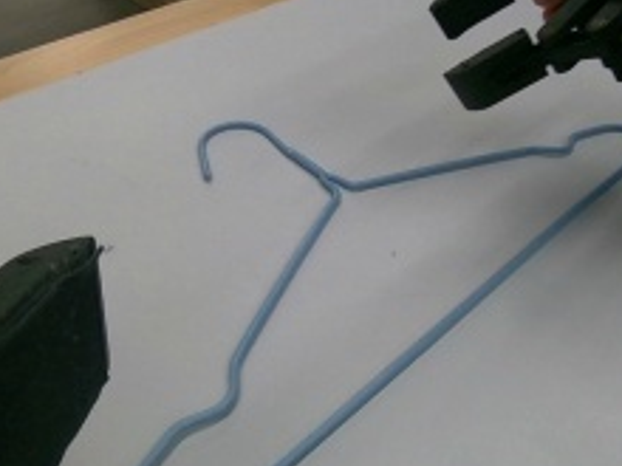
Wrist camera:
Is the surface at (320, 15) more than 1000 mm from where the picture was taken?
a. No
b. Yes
a
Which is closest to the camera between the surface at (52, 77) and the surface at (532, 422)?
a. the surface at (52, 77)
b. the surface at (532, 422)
b
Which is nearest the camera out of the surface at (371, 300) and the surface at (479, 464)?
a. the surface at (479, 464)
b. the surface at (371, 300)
a
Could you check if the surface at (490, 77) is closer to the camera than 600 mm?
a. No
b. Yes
b
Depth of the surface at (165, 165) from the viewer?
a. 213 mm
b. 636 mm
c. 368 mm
c
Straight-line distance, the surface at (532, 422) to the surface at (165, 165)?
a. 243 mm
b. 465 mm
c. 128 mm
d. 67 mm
a
